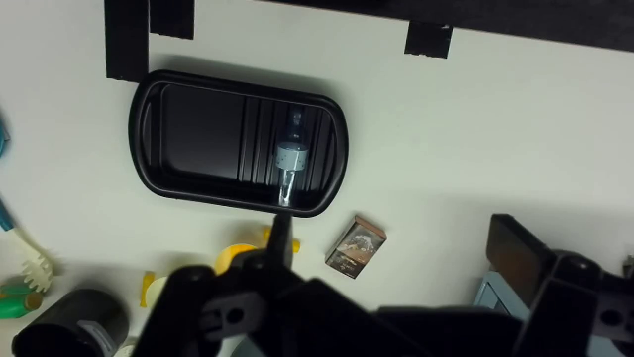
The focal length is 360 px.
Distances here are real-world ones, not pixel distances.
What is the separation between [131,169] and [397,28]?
0.369 metres

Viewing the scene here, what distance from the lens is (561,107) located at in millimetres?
427

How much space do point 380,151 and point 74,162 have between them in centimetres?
39.0

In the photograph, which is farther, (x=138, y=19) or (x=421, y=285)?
(x=421, y=285)

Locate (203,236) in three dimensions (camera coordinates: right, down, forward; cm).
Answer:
(-15.8, 7.7, 49.9)

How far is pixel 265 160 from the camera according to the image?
1.502 ft

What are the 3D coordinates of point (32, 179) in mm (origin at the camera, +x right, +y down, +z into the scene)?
(-374, -1, 477)

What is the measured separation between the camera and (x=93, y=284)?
0.530m

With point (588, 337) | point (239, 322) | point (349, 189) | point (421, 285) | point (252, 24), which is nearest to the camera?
point (588, 337)

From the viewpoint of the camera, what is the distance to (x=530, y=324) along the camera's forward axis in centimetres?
8.0

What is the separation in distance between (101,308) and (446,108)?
522 millimetres

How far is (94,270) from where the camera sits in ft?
1.718

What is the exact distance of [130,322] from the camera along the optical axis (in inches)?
21.66

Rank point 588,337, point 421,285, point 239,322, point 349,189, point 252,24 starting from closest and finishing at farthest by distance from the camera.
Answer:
point 588,337 → point 239,322 → point 252,24 → point 349,189 → point 421,285

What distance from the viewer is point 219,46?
41.3 cm

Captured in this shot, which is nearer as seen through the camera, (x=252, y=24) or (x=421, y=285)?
(x=252, y=24)

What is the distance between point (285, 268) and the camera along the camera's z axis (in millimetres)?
115

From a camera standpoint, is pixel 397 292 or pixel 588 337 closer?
pixel 588 337

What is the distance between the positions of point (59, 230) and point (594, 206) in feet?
2.345

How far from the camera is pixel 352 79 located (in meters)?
0.422

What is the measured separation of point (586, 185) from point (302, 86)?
1.239 ft

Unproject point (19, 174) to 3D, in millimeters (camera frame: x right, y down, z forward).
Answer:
(-390, -7, 475)

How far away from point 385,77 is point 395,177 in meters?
0.125
